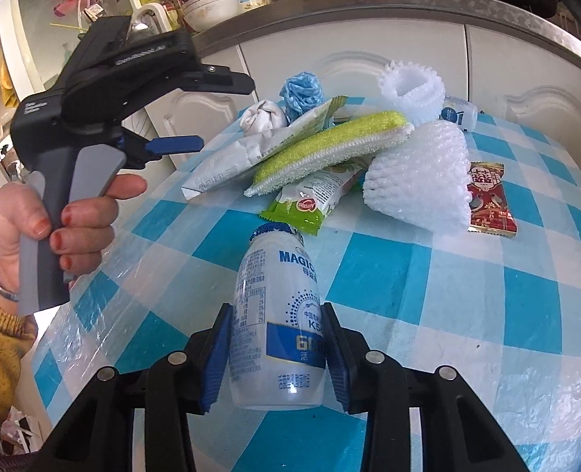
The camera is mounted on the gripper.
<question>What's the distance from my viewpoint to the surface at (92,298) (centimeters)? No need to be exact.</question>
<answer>18</answer>
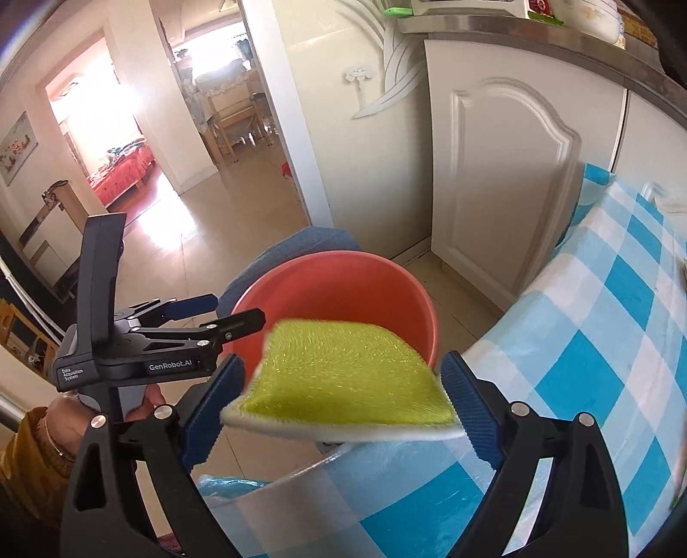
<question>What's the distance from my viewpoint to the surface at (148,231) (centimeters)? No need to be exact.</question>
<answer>172</answer>
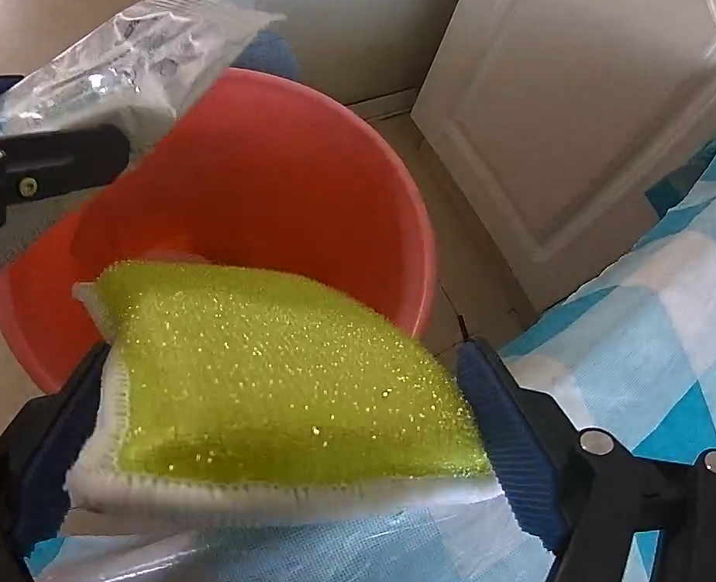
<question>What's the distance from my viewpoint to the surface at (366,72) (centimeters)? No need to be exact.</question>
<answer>76</answer>
